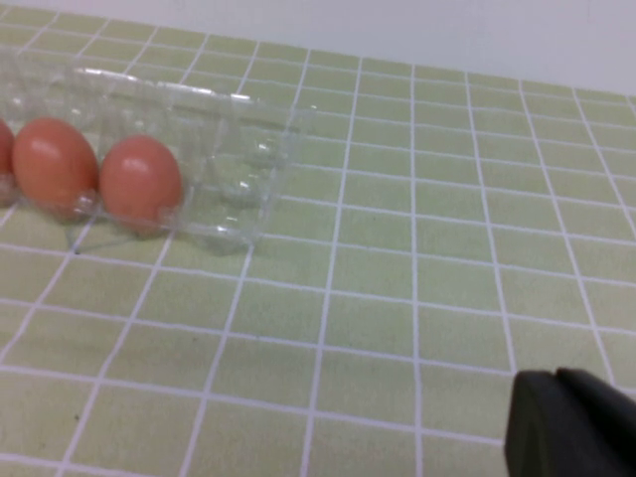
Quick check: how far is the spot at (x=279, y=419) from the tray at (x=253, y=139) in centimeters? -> 24.0
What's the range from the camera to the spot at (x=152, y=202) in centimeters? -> 33.4
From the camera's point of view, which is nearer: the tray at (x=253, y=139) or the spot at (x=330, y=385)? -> spot at (x=330, y=385)
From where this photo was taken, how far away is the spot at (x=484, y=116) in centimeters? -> 51.0
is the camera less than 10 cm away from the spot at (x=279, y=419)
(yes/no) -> no
